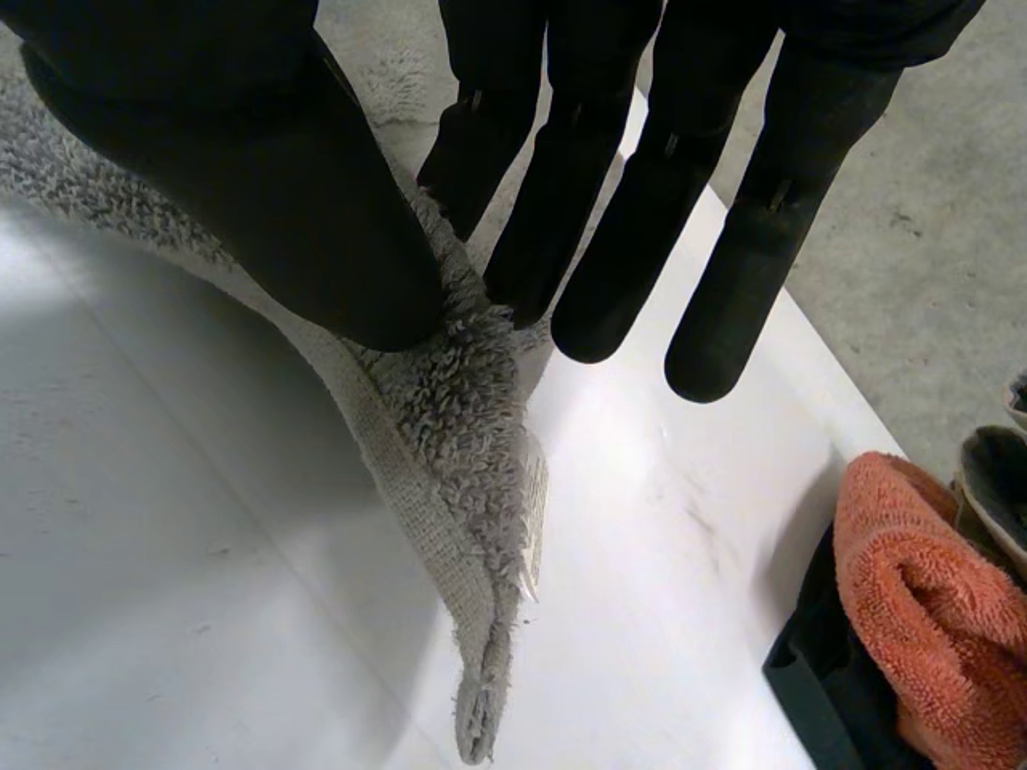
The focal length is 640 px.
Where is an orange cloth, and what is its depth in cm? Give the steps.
Pixel: (939, 616)
Opposite edges: (865, 645), (1009, 581)
Span in the image = sqrt((1009 - 865)^2 + (645 - 581)^2) = 158 px
Actual span: about 5.1 cm
Depth = focal length * actual span / span in the image = 640 * 5.1 / 158 = 20.7 cm
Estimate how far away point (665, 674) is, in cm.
21.1
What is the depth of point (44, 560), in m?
0.115
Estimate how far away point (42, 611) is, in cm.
11.2
